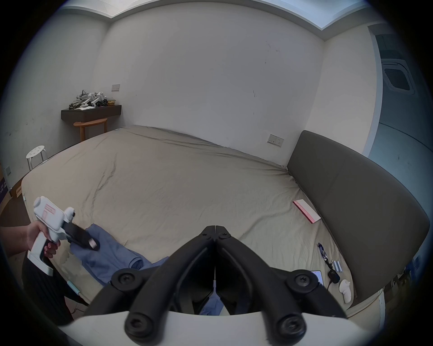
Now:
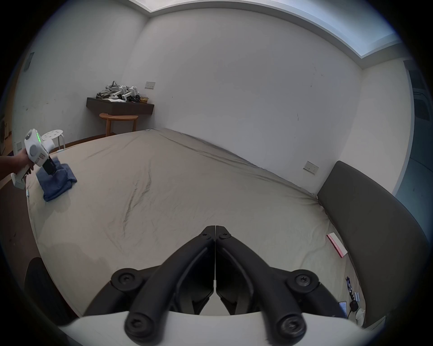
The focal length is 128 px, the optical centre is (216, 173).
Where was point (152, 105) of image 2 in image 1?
[119, 106]
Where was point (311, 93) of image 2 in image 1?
[265, 69]
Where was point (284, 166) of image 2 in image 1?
[247, 142]
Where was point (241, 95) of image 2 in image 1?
[196, 82]
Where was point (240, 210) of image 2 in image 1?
[190, 182]
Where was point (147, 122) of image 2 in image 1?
[117, 122]
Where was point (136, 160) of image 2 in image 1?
[104, 155]
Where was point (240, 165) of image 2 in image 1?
[201, 146]
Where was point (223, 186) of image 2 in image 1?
[178, 165]
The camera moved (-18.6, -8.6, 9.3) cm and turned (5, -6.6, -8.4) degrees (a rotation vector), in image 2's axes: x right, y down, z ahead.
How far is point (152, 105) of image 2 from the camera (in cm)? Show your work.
Match in image 1: (119, 106)
Lens distortion: too large to triangulate
Estimated depth ≈ 135.9 cm
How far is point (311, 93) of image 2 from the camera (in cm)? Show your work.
Match in image 1: (265, 69)
Lens distortion: too large to triangulate
Estimated depth ≈ 88.3 cm
